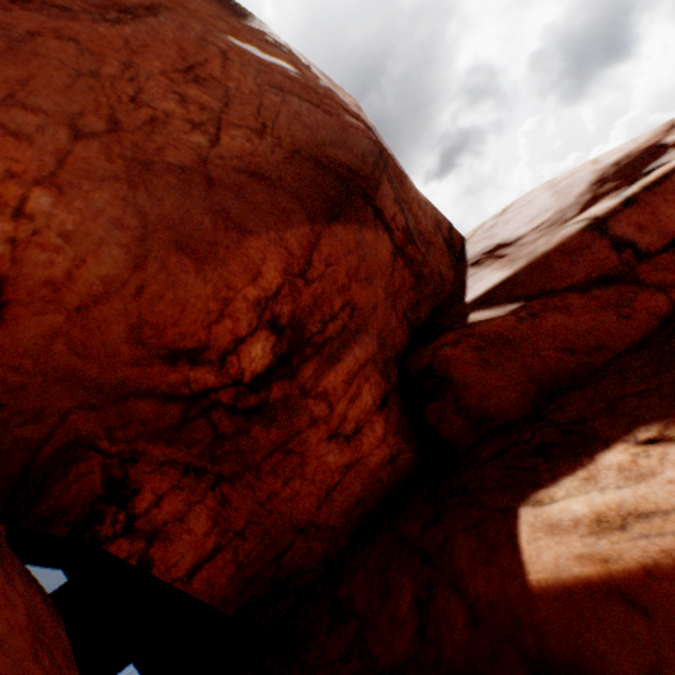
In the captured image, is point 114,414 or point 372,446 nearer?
point 114,414

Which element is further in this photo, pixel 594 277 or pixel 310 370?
pixel 594 277

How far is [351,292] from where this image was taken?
284 inches

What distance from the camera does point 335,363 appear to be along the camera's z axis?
22.6 ft

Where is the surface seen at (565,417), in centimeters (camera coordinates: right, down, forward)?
(316, 109, 673)

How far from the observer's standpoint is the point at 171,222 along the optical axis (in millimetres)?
5815

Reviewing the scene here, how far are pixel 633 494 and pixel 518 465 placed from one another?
145 centimetres

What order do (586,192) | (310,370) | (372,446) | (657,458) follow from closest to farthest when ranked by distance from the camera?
(657,458) → (310,370) → (372,446) → (586,192)

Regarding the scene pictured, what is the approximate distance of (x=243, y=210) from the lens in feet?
21.2

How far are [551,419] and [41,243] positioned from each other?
21.9ft

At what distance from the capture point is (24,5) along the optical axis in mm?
6045

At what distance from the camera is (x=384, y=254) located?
8162 mm

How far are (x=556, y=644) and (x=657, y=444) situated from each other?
251 cm

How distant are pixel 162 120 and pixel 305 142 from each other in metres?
2.19

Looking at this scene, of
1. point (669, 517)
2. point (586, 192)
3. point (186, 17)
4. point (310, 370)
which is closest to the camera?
point (669, 517)

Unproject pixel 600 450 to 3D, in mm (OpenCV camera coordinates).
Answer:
(3231, 1375, 6002)

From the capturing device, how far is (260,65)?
7.99m

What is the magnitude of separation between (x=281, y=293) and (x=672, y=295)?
6.06 m

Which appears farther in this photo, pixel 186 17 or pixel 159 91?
pixel 186 17

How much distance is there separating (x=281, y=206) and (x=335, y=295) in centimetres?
150

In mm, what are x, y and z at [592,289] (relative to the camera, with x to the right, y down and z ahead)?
(4162, -805, 7789)

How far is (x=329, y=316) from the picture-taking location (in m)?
6.80

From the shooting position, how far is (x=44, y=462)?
19.1 ft
